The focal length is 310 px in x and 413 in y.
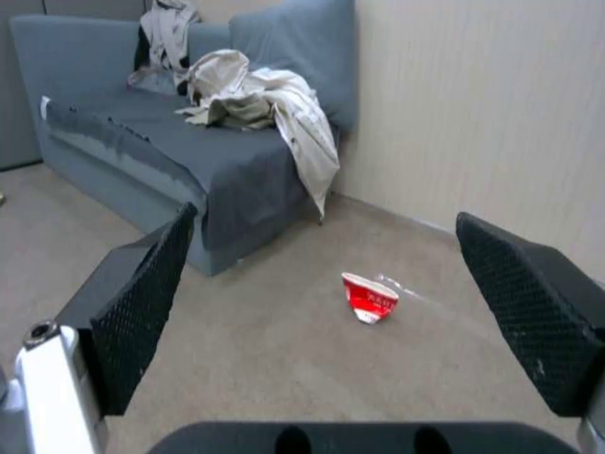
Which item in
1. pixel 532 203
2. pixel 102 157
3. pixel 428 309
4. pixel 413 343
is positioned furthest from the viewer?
pixel 102 157

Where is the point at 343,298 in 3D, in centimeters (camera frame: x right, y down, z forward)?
(11.7, 15.0, 90.5)

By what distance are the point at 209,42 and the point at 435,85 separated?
105.5 centimetres

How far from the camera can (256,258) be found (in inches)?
41.36

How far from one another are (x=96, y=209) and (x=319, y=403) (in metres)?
1.160

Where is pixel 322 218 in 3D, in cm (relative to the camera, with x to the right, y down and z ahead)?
(7.4, -3.5, 122.7)

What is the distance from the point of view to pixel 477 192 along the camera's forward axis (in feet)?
3.745

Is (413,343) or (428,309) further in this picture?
(428,309)

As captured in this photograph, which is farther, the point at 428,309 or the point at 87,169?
the point at 87,169

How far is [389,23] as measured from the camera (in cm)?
117.2

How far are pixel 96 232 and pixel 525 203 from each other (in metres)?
1.552

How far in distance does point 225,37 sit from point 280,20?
32.4 cm

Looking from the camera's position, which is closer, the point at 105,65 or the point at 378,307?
the point at 378,307

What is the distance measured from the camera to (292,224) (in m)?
1.233

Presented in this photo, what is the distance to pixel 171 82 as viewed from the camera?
1642 millimetres

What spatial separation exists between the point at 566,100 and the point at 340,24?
2.518ft

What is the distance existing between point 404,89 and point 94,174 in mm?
1294

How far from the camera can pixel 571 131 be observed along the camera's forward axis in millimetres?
954

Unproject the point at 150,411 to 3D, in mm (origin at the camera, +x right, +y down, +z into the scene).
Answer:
(-304, 270, 612)

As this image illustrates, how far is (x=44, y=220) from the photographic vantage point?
1.200m

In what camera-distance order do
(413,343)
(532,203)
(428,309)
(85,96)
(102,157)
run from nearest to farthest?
(413,343)
(428,309)
(532,203)
(102,157)
(85,96)

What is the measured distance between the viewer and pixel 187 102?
1.463 metres

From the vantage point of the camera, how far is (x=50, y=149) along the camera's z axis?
5.012 ft
